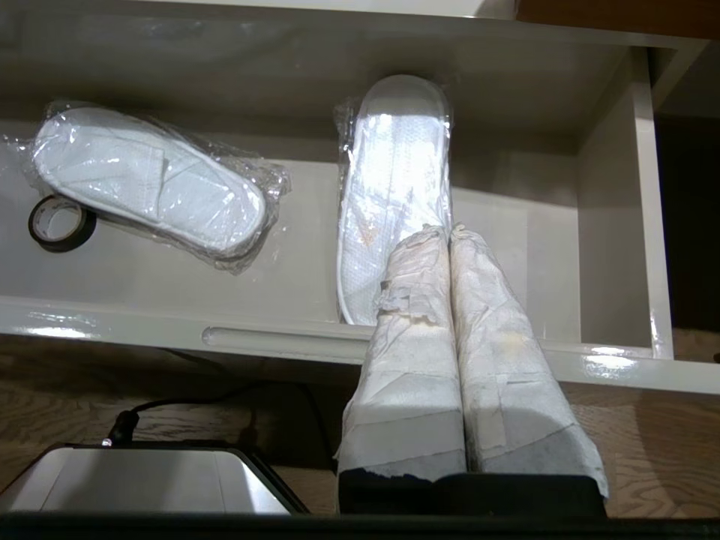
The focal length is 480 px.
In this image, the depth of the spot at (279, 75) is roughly 442 mm.
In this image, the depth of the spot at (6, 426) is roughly 878 mm.
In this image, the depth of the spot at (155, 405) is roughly 857 mm.
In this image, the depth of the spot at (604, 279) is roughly 377 mm.
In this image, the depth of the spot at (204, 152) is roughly 508 mm.
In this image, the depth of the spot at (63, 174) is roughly 513 mm.
